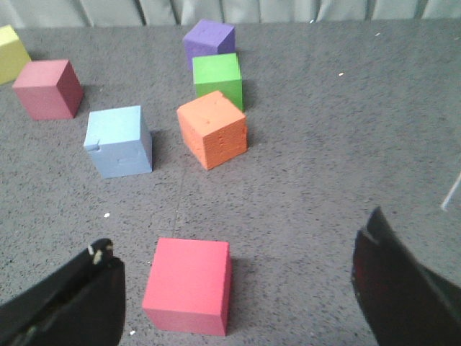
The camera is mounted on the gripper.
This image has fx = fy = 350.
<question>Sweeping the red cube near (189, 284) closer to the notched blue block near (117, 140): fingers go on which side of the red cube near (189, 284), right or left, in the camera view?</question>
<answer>right</answer>
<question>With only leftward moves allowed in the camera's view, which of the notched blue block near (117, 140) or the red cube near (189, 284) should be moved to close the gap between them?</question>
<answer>the red cube</answer>
